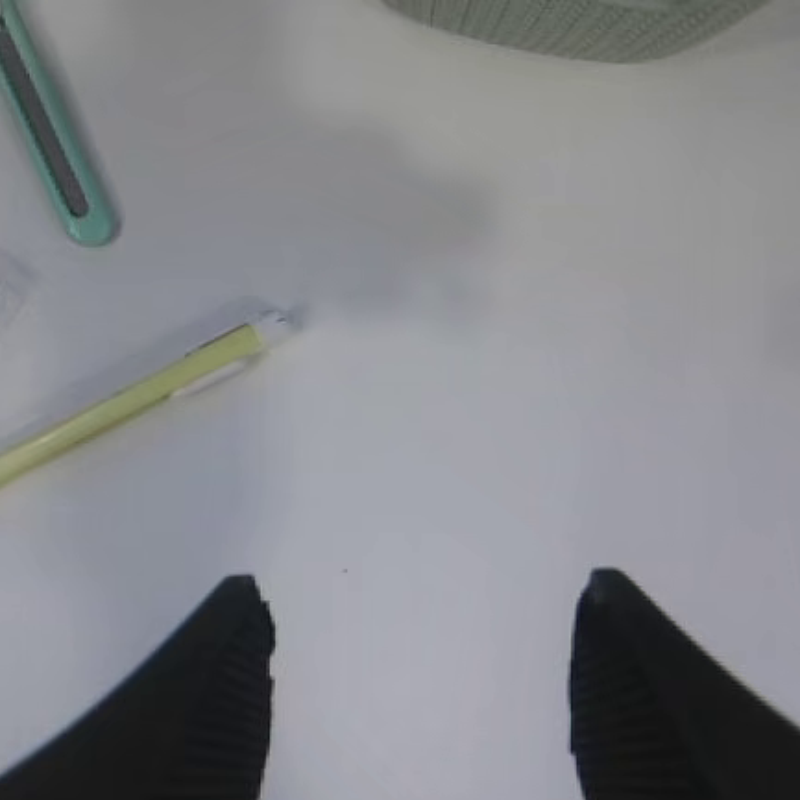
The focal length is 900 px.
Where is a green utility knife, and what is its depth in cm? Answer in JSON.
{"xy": [17, 65], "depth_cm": 30.3}
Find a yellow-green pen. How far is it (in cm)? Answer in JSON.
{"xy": [213, 361], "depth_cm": 30.6}
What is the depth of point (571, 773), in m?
0.33
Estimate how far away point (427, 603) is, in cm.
32.6
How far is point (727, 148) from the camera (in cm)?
33.5
